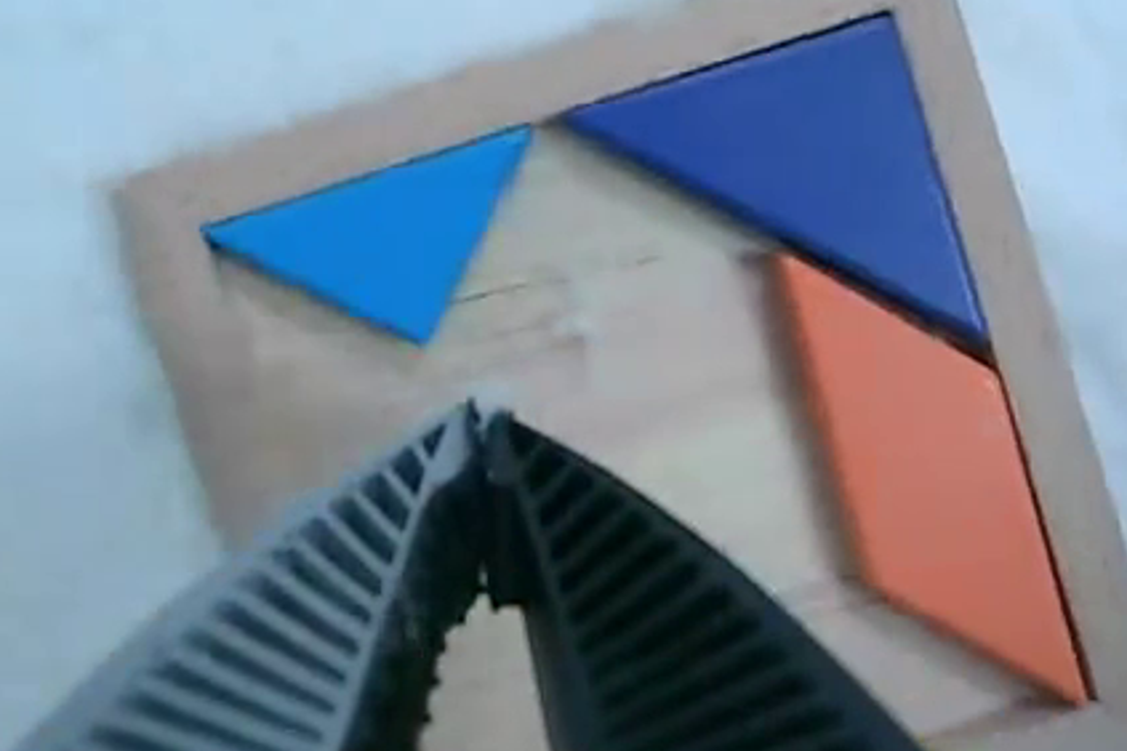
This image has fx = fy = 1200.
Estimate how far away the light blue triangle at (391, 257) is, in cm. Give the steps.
Actual size ≈ 2.4 cm
Edge pixels: (365, 174), (419, 341)
Apparent size = √((419 - 365)² + (341 - 174)²) = 176 px
Depth = focal length · actual size / apparent size = 1200 · 2.4 / 176 = 16.4 cm
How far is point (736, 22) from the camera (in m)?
0.169
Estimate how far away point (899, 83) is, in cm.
16.9
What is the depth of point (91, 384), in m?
0.174
